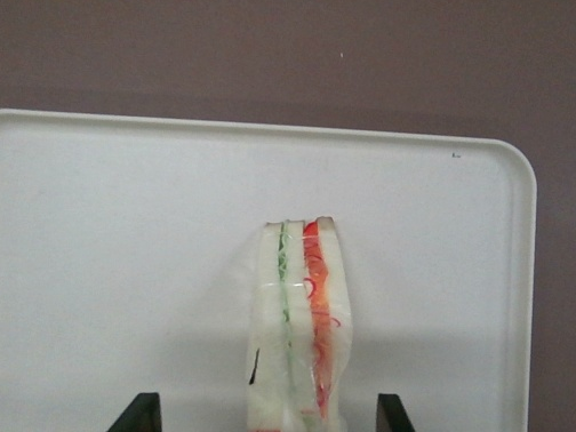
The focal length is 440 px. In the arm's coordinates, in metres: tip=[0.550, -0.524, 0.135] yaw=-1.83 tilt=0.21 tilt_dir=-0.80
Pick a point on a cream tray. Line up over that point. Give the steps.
Cream tray: at (74, 271)
Going straight down, the gripper lands at: (267, 366)
Offset right in the image ≈ -0.120 m
Offset up in the image ≈ 0.051 m
Image right, in the arm's axes = (cos(yaw), sin(yaw)) = (cos(-1.83), sin(-1.83)) = (-0.256, -0.967)
Image up, in the arm's axes = (-sin(yaw), cos(yaw)) = (0.967, -0.256)
Move = offset right × image right + offset up × image up = -0.120 × (-0.256, -0.967) + 0.051 × (0.967, -0.256) = (0.080, 0.103) m
New position = tip + move = (0.550, -0.524) + (0.080, 0.103) = (0.630, -0.421) m
Length of the move = √(0.080² + 0.103²) = 0.130 m
Lined up already (within 0.02 m)? 0.130 ≥ 0.02, so no
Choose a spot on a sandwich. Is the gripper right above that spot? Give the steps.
Sandwich: at (296, 340)
Going straight down, the gripper lands at: (267, 366)
Offset right in the image ≈ 0.015 m
Offset up in the image ≈ 0.013 m
Image right, in the arm's axes = (cos(yaw), sin(yaw)) = (cos(-1.83), sin(-1.83)) = (-0.256, -0.967)
Image up, in the arm's axes = (-sin(yaw), cos(yaw)) = (0.967, -0.256)
Move = offset right × image right + offset up × image up = 0.015 × (-0.256, -0.967) + 0.013 × (0.967, -0.256) = (0.009, -0.018) m
New position = tip + move = (0.550, -0.524) + (0.009, -0.018) = (0.559, -0.542) m
Length of the move = √(0.009² + (-0.018)²) = 0.02012 m
Lined up (within 0.02 m)? 0.02012 ≥ 0.02, so no
